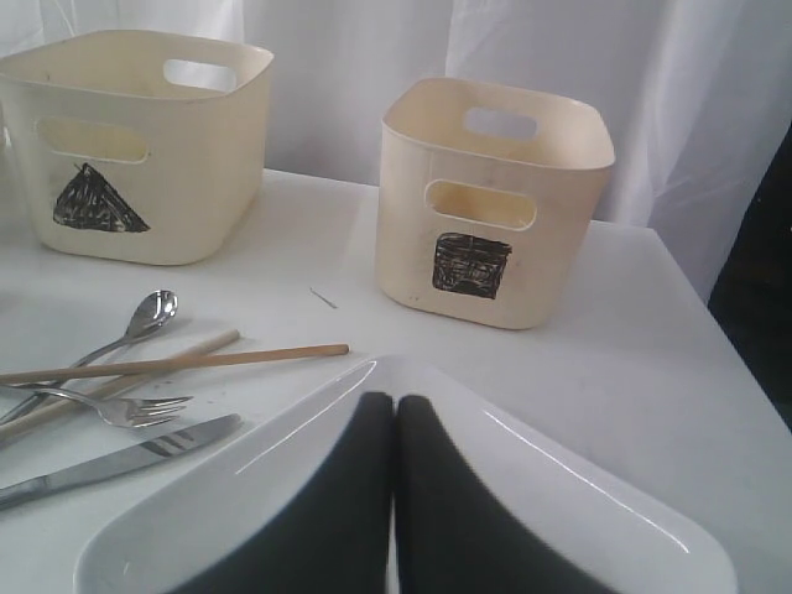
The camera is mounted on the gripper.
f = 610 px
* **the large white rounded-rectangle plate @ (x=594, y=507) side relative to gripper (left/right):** Right.
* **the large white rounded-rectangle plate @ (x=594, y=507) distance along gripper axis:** 16.0 centimetres.
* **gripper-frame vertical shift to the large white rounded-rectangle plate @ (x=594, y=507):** Down: 16.0 centimetres.
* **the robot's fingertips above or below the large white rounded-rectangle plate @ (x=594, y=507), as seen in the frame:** Above.
